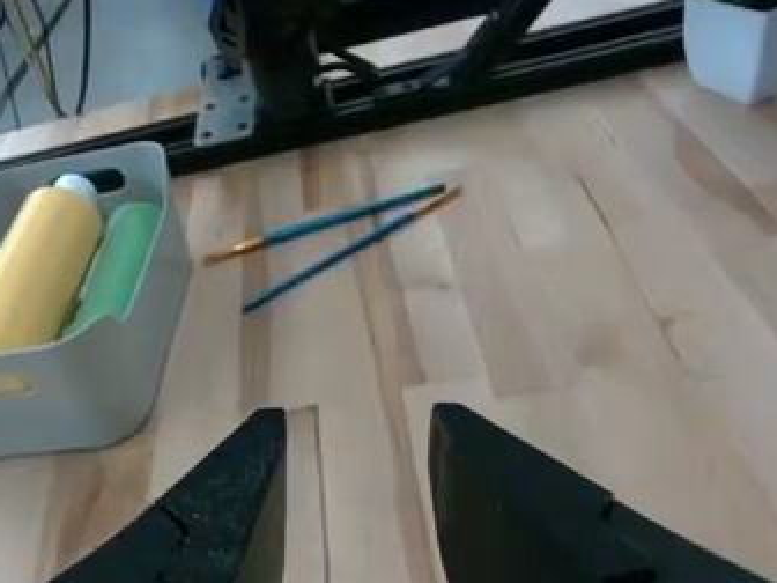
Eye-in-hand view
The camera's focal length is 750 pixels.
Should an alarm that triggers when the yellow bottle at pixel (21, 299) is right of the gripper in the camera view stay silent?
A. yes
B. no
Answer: A.
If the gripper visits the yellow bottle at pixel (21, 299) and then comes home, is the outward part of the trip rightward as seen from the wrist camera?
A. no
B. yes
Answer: A.
